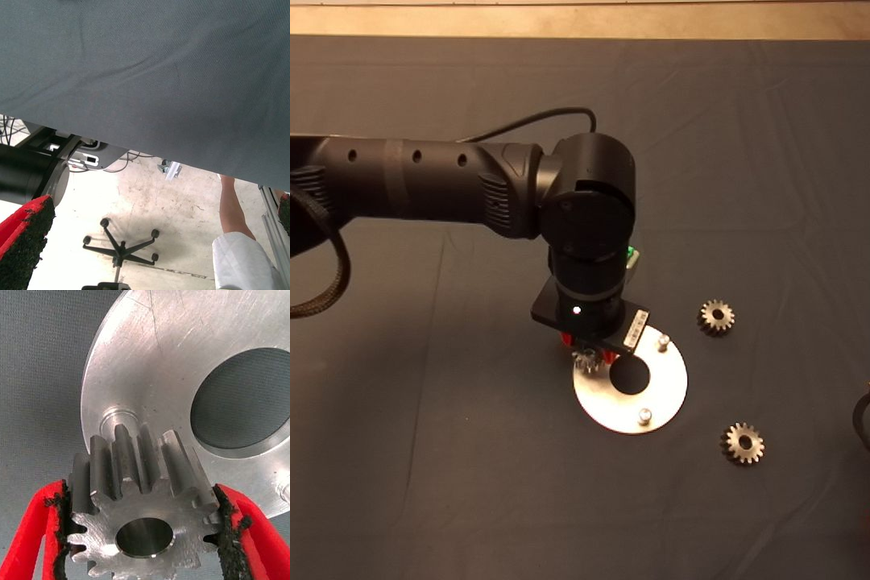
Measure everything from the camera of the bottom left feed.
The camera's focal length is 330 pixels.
The surface at (122, 313) lies at roughly 4.4 inches from the camera.
From the viewpoint of this photo, the gear @ (141, 526) is 3.6 inches away.
From the viewpoint of this photo, the surface at (229, 483) is 6.3 inches away.
As the crow flies, the surface at (250, 299) to the surface at (229, 483) is 3.3 inches.
